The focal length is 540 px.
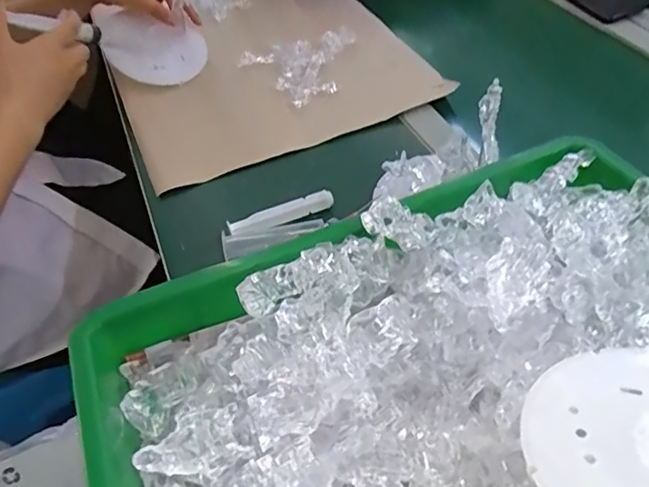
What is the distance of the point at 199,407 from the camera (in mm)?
325

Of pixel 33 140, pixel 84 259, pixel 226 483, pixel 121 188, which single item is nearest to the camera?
pixel 226 483

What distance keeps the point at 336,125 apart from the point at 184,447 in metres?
0.395

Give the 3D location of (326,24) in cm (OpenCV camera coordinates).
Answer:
(0.3, -30.1, 74.5)

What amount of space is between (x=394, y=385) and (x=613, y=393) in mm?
127

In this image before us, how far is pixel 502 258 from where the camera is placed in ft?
1.111

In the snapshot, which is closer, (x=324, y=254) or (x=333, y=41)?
(x=324, y=254)

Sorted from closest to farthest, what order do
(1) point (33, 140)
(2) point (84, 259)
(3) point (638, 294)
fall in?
(3) point (638, 294) < (1) point (33, 140) < (2) point (84, 259)

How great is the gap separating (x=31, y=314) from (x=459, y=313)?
49.4cm

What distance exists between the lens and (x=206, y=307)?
376 millimetres

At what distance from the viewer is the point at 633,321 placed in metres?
0.340

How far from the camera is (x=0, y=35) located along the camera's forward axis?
53.3 centimetres

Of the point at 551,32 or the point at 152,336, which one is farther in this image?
the point at 551,32

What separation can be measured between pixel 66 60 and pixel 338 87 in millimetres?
297

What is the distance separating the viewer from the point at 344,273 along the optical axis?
1.195ft

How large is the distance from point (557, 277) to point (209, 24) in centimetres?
56.3

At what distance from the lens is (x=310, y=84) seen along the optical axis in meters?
0.662

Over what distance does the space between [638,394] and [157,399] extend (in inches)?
11.04

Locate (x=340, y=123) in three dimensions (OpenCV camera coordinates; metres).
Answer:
(0.018, -0.134, 0.600)

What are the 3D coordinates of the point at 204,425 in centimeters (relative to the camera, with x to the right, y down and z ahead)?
(-6.9, 10.5, 31.2)

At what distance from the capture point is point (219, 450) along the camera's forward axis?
0.301 metres

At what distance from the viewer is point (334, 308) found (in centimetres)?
36.0

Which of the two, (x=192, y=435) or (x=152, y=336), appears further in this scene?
(x=152, y=336)
